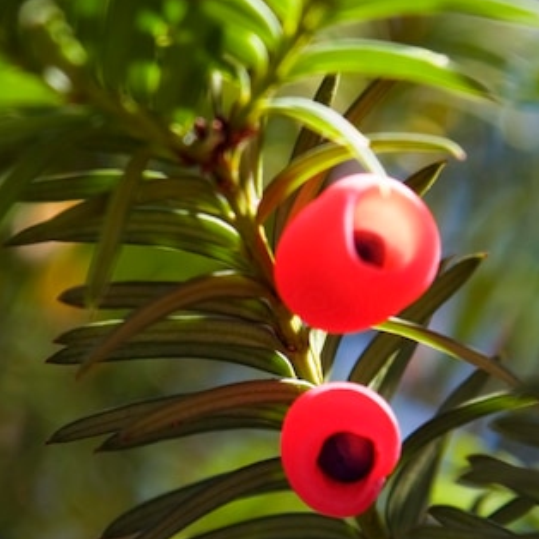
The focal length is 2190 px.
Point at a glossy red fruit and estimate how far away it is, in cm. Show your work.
Position in the image: (357, 254)
Edges: (285, 304), (426, 206)
Size in pixels = sqrt((426 - 285)^2 + (304 - 206)^2) = 172 px
True size ≈ 1.1 cm
Depth = focal length * true size / size in pixels = 2190 * 1.1 / 172 = 14.0 cm
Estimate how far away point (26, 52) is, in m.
0.156
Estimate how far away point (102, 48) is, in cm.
15.4
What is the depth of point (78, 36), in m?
0.156
